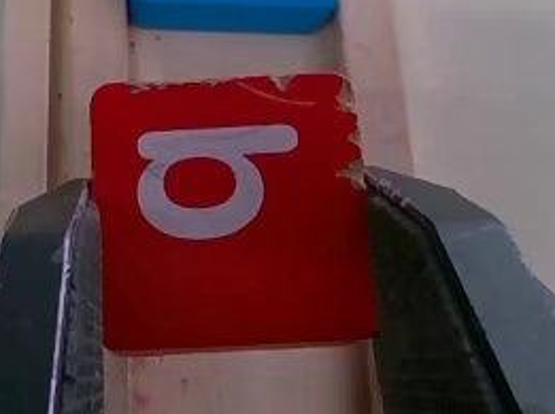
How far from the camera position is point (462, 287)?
0.073 metres

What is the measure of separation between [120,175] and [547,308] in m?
0.049

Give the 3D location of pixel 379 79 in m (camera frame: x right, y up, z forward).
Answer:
(0.015, 0.019, 0.126)

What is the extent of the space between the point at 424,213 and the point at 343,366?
36 mm

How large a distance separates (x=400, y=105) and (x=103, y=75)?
44 mm

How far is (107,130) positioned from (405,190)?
3.5cm

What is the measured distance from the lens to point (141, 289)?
9.3 cm

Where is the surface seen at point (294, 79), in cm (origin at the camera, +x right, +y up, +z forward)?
(0.2, 1.5, 10.2)

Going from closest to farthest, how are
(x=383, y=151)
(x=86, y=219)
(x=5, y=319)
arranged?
(x=5, y=319) → (x=86, y=219) → (x=383, y=151)

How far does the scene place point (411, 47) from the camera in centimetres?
13.2

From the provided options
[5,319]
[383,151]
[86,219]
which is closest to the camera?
[5,319]

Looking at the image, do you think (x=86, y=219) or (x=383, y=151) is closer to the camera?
(x=86, y=219)

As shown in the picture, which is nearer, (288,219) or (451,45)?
(288,219)

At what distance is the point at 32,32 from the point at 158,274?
4.7 cm

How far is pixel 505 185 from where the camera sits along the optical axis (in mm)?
129

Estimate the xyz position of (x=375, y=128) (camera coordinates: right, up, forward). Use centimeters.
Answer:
(1.4, 1.1, 12.4)

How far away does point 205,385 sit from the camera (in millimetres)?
111

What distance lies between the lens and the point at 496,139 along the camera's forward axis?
0.130 meters

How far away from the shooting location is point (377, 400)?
0.113m

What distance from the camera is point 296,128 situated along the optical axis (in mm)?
100

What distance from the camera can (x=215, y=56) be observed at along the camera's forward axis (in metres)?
0.125
